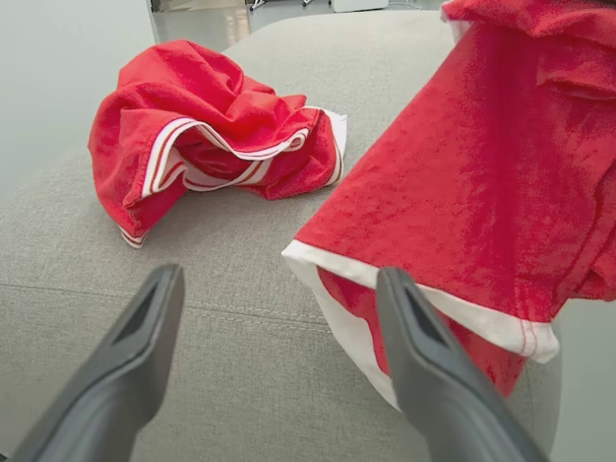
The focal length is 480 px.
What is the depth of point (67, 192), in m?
0.456
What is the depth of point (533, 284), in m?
0.191
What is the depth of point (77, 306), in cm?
37.2
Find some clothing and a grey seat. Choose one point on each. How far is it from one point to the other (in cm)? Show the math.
Clothing: at (198, 131), depth ≈ 33.2 cm
Grey seat: at (277, 449), depth ≈ 34.3 cm
Offset in the image plane ≈ 23.0 cm
Depth offset = 34.3 − 33.2 = 1.1 cm
Distance = √(offset in the image plane² + depth offset²) = √(23.0² + 1.1²) = 23.0 cm
